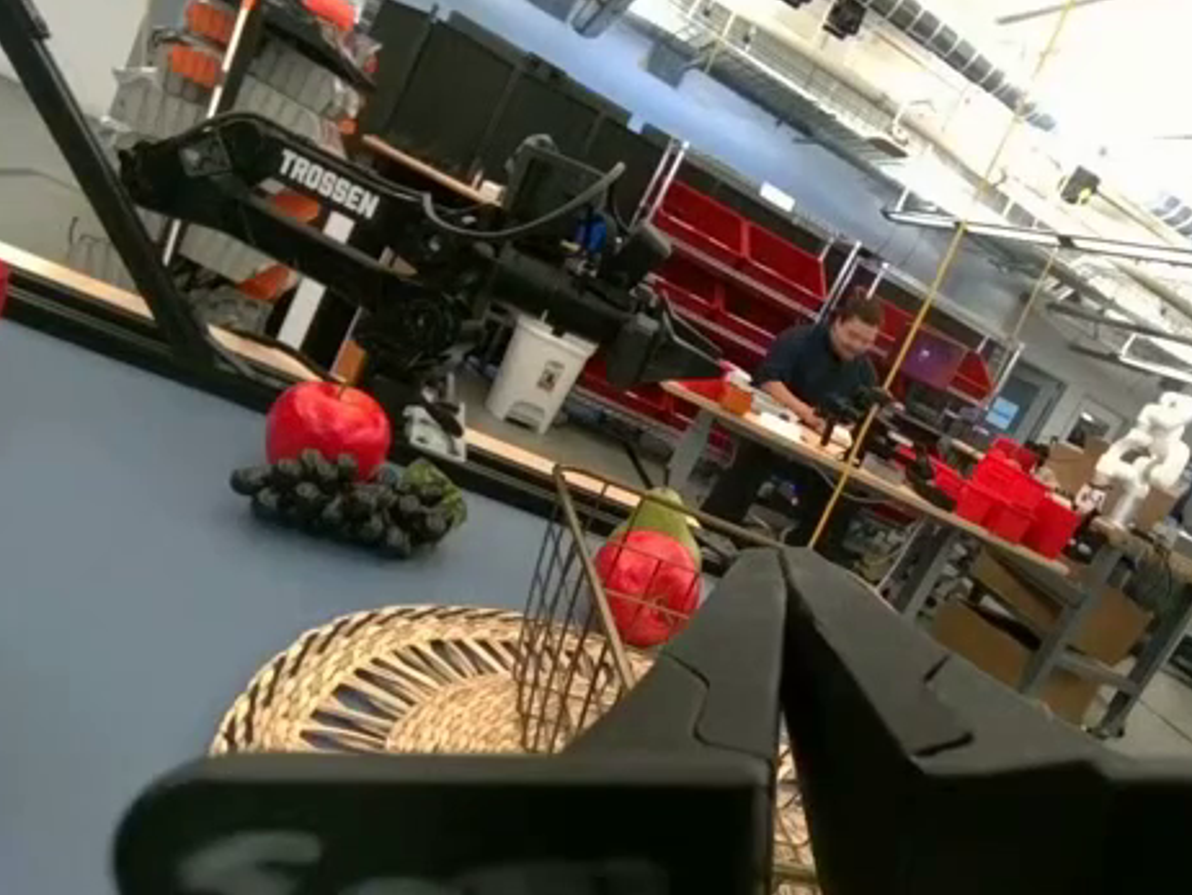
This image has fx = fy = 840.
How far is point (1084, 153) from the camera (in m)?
4.878
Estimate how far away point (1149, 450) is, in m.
3.275
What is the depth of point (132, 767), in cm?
30.2
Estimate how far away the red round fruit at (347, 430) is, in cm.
53.3
